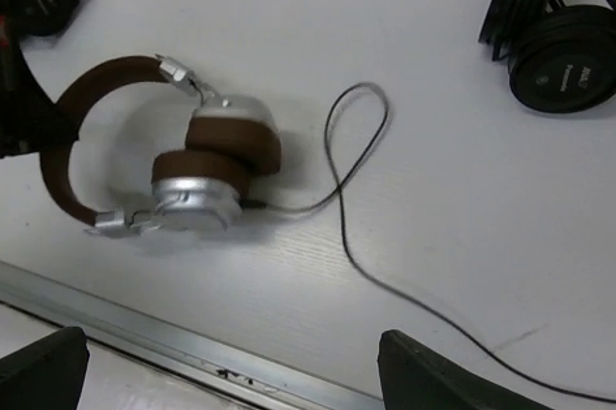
1. With image rows numbered from the top starting at zero, is the row number of the brown headband located at <112, 76> smaller than that of the headphones located at <202, 180>?
yes
2. If you stood opposite the camera facing the lens, which side is the headphones located at <202, 180> on, left or right?
right
3. In a coordinate system for this image where y increases upward, would the headphones located at <202, 180> get a lower y value than the brown headband located at <112, 76>?
yes
4. If the camera swivels sideways, in which direction, left or right, is the brown headband located at <112, 76> lost before it is ever centred?
right
